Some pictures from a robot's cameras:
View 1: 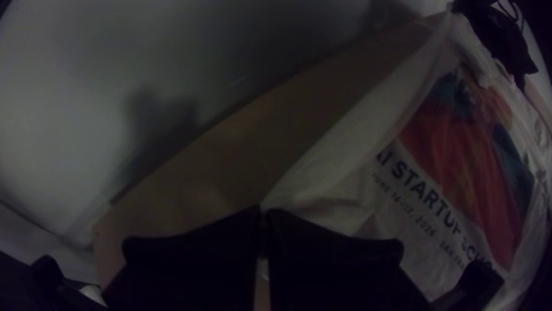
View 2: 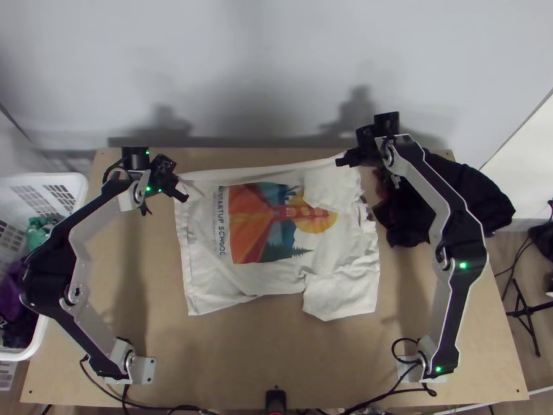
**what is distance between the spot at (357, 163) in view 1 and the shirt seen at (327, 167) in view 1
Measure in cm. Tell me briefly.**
Around 2.9 centimetres, point to point.

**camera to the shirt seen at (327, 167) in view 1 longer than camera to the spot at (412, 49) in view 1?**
No

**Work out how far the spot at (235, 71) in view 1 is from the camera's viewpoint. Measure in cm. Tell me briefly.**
Maybe 35.9 centimetres.

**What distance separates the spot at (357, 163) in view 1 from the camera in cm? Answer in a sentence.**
The camera is 14.5 centimetres from the spot at (357, 163) in view 1.

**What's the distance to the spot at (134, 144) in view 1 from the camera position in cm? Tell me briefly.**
Around 35.3 centimetres.

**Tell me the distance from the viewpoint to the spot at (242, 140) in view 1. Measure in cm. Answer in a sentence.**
I'd estimate 24.7 centimetres.

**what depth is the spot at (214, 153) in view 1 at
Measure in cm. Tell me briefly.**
Around 25.1 centimetres.

